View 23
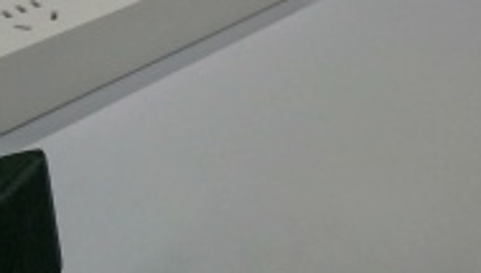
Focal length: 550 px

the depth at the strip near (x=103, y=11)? Approx. 23.4 cm
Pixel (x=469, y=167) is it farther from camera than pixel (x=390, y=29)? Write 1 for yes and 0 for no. 0
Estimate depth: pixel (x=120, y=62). Approx. 24.8 cm
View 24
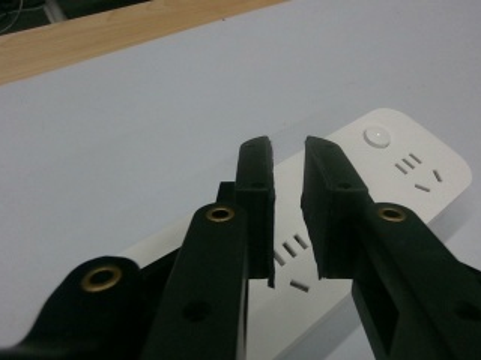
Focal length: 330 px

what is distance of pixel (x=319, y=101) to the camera Approx. 24.5 cm
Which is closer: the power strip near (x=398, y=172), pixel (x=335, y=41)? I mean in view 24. The power strip near (x=398, y=172)
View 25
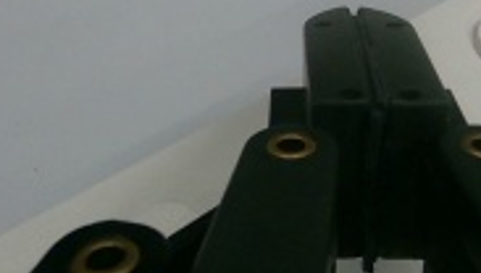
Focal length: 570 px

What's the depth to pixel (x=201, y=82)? Approx. 15.7 cm
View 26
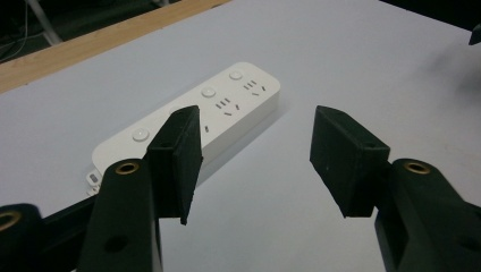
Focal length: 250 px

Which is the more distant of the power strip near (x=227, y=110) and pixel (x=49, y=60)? Pixel (x=49, y=60)
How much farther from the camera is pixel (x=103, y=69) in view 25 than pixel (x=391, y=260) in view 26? 9.3 cm
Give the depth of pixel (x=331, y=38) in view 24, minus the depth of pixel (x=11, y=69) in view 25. 13.8 cm
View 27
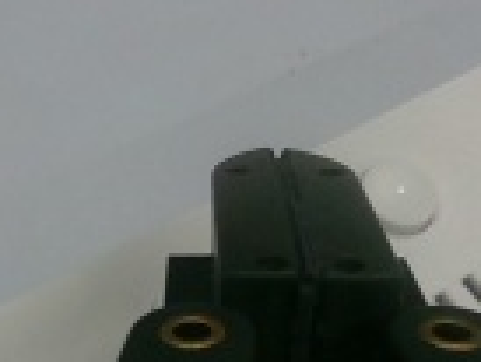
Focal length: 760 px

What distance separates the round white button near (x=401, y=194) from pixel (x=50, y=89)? Approx. 9.3 cm
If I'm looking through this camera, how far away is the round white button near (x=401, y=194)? Approx. 13.7 cm
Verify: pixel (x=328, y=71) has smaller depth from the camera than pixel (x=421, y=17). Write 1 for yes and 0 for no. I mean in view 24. 1
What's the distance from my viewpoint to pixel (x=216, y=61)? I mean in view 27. Approx. 19.8 cm
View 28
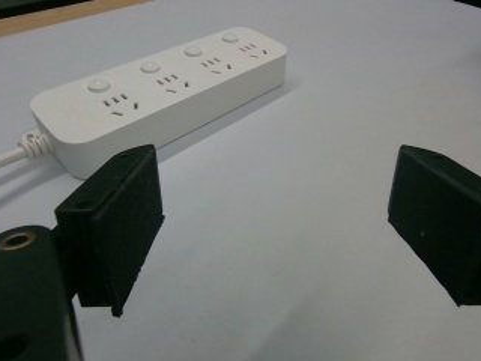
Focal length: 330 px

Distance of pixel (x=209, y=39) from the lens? Approx. 29.4 cm
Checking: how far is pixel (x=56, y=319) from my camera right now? Approx. 5.2 cm
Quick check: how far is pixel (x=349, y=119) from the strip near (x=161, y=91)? Approx. 15.5 cm
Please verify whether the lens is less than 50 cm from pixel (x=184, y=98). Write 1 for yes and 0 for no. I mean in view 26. 1
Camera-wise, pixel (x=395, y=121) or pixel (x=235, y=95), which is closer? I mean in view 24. Pixel (x=395, y=121)
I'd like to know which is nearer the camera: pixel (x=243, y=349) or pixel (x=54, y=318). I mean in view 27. Pixel (x=243, y=349)
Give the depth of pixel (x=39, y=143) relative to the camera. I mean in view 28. Approx. 21.0 cm
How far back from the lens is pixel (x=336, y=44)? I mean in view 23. Approx. 27.4 cm
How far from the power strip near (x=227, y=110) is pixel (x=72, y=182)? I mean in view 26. Approx. 16.3 cm
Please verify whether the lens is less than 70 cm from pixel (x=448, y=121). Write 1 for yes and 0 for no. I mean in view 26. 1
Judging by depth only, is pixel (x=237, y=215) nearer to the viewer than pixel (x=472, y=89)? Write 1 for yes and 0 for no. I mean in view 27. 1
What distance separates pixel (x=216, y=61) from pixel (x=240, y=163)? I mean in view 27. Approx. 9.2 cm
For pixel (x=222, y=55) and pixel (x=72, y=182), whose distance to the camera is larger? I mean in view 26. Pixel (x=222, y=55)
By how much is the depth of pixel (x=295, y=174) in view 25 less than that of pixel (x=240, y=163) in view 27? 3.8 cm
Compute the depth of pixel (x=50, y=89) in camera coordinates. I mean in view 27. Approx. 18.7 cm
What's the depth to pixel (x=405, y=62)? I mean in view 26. Approx. 37.6 cm
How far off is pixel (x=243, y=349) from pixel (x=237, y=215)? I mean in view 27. Approx. 2.5 cm
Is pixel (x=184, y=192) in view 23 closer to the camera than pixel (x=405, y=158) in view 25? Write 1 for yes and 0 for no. 0
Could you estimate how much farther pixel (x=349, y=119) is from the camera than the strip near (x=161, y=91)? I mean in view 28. Approx. 4.0 cm
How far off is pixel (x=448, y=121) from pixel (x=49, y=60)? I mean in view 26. Approx. 55.7 cm
